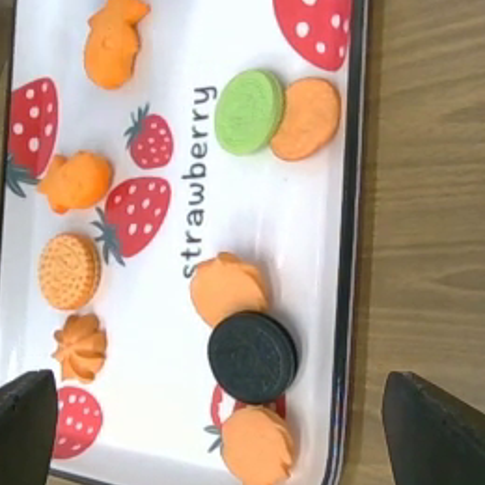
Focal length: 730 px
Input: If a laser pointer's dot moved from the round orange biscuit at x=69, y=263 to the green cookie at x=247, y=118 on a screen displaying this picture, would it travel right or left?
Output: Right
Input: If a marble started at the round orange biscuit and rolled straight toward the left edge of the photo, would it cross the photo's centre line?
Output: No
